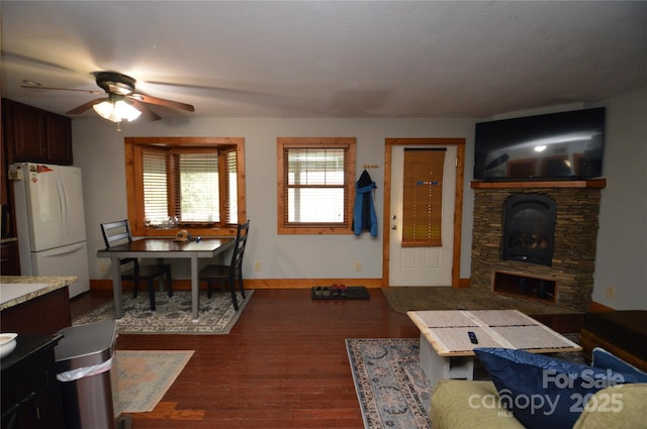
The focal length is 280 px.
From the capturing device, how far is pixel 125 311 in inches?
133

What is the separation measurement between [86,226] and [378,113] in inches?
175

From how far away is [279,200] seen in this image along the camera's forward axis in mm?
4129

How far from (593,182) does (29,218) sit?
648 cm

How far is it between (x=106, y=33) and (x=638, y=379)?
10.4ft

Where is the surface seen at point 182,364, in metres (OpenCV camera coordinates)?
(-1.18, 1.26, 2.38)

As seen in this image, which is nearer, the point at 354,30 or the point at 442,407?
the point at 442,407

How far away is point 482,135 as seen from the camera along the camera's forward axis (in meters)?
3.92

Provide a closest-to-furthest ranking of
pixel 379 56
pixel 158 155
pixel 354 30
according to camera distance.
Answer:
pixel 354 30 → pixel 379 56 → pixel 158 155

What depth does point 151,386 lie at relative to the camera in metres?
2.12

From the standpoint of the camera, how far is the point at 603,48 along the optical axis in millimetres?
2117

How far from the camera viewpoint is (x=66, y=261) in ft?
11.9

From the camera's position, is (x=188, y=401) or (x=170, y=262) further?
(x=170, y=262)

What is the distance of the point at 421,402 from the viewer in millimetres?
1956

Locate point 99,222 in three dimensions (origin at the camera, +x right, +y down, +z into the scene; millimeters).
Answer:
(-3250, 117, 4117)

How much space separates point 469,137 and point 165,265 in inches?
180

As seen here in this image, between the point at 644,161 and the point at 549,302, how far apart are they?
185 cm

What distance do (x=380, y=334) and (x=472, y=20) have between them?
106 inches

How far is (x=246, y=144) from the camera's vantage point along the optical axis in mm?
4066

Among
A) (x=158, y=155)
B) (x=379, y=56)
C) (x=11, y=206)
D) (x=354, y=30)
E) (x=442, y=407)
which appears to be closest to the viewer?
(x=442, y=407)

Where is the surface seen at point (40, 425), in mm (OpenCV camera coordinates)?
(-1197, 895, 1201)

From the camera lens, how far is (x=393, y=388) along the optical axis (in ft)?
6.86

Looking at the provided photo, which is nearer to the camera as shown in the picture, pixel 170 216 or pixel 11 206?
pixel 11 206
